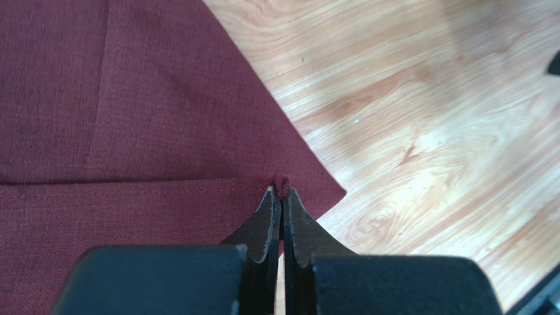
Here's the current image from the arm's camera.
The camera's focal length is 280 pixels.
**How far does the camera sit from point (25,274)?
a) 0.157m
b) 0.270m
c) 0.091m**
a)

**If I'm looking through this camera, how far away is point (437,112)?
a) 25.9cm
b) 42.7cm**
a)

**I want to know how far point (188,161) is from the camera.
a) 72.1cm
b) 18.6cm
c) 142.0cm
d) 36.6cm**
b)

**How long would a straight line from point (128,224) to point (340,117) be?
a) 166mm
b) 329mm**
a)

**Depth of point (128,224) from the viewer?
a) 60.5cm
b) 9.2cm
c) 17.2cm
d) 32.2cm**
c)

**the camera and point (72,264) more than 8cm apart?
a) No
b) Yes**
b)

